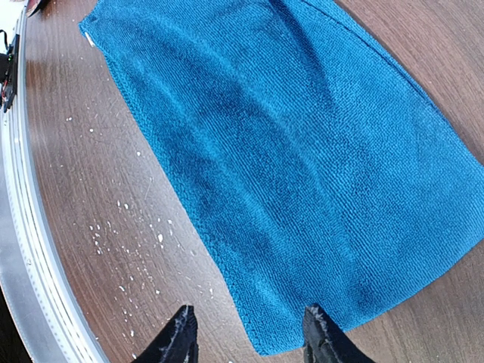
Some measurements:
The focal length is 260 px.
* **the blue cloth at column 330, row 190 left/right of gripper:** right
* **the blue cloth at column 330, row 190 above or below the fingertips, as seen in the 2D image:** above
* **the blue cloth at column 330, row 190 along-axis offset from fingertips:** 0.03 metres
